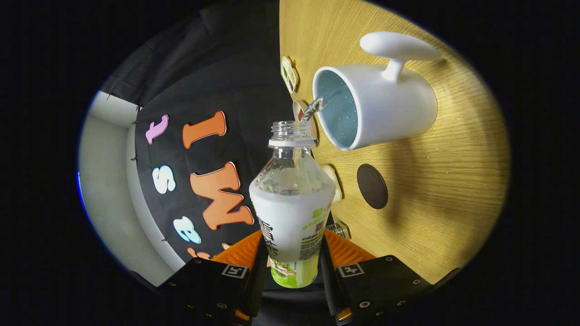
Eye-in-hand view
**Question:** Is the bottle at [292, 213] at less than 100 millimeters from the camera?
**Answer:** yes

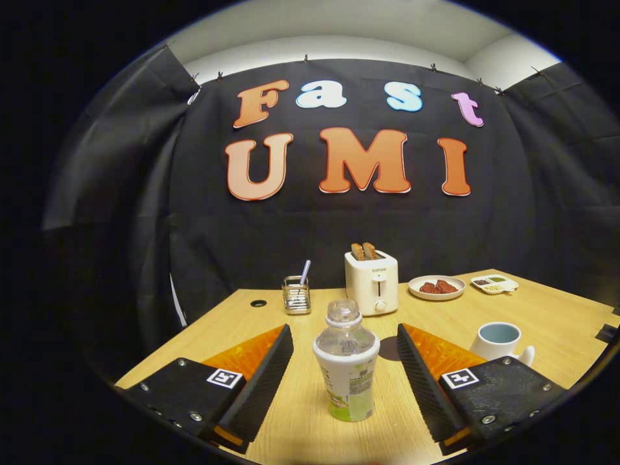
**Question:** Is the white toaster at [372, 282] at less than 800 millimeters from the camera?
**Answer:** yes

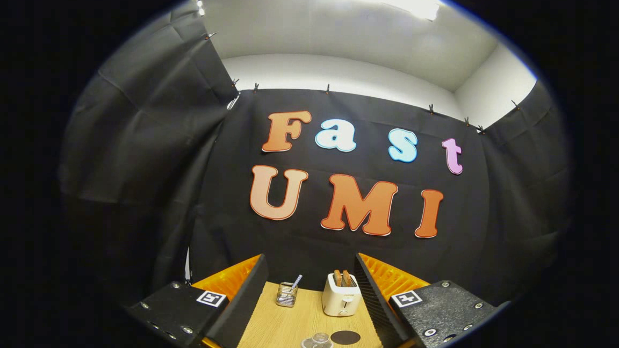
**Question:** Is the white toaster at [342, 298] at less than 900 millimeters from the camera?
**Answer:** yes

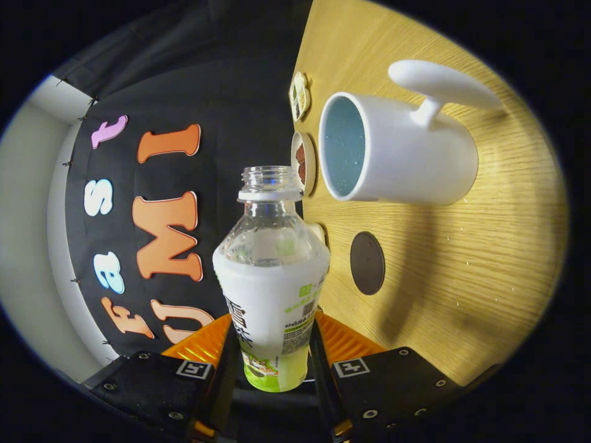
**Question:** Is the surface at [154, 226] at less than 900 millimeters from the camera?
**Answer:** yes

